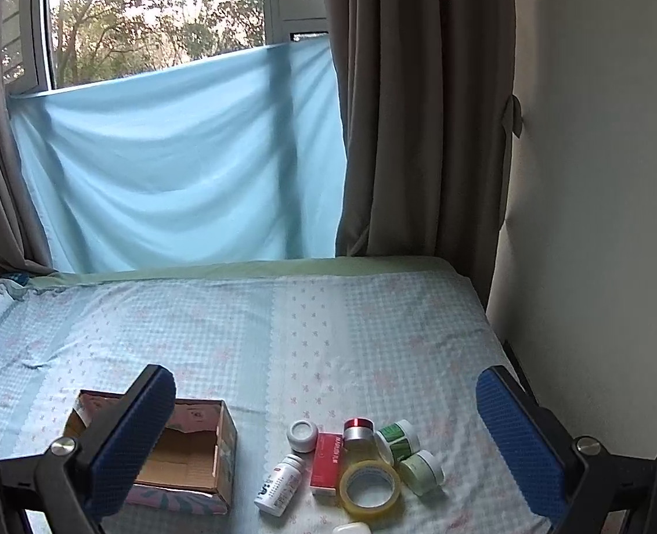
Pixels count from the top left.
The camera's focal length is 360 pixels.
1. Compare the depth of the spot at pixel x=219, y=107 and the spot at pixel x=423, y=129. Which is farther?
The spot at pixel x=219, y=107 is deeper.
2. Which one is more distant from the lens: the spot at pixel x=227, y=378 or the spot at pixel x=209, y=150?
The spot at pixel x=209, y=150, it's more distant.
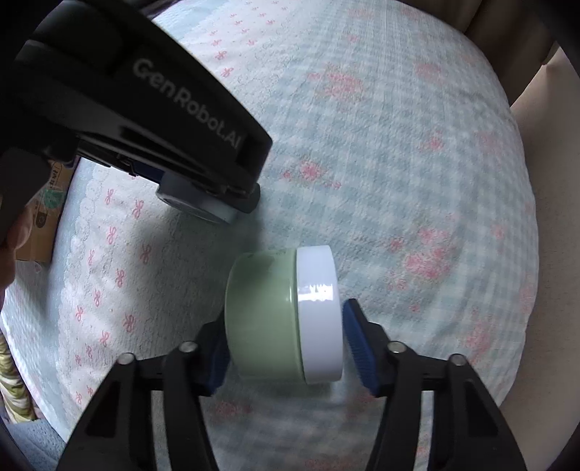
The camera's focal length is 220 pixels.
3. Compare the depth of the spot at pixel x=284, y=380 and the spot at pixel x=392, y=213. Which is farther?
The spot at pixel x=392, y=213 is deeper.
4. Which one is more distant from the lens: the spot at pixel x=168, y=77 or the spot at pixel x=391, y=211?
The spot at pixel x=391, y=211, it's more distant.
